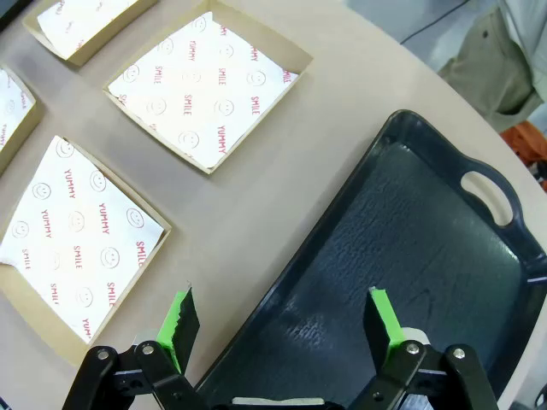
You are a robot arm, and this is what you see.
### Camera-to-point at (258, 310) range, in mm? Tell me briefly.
It's roughly 219 millimeters from the lens.

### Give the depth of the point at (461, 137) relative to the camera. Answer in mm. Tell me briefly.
298 millimeters, roughly.

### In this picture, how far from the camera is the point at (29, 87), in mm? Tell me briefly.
It's roughly 243 millimeters from the lens.

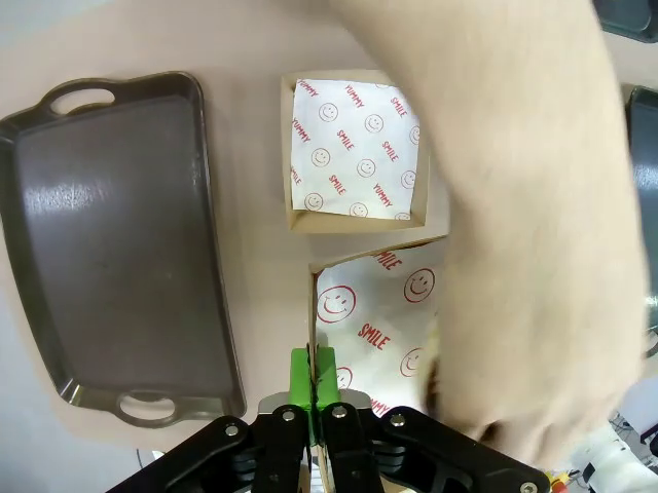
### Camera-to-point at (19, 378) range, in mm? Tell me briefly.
It's roughly 422 millimeters from the lens.

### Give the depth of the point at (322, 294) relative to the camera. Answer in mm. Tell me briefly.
143 millimeters, roughly.

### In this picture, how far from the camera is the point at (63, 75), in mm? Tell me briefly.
It's roughly 305 millimeters from the lens.

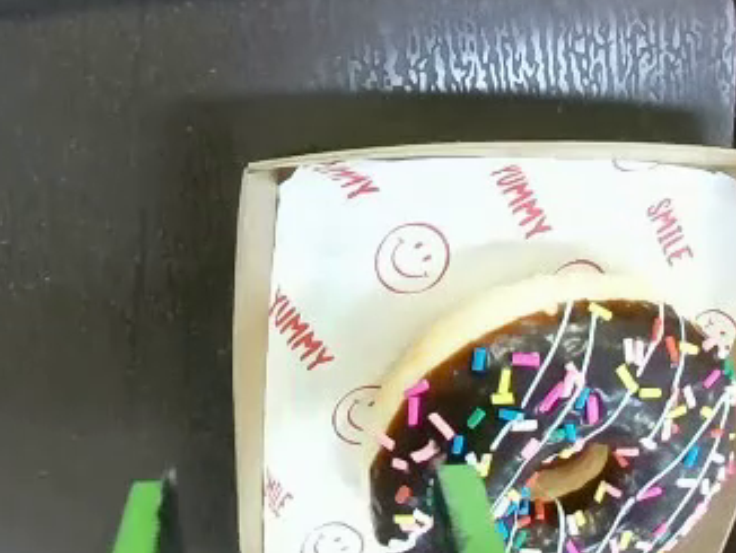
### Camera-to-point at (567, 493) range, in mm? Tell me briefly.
It's roughly 177 millimeters from the lens.

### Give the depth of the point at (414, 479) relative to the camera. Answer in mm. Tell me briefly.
170 millimeters, roughly.

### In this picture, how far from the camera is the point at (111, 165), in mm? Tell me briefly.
It's roughly 178 millimeters from the lens.

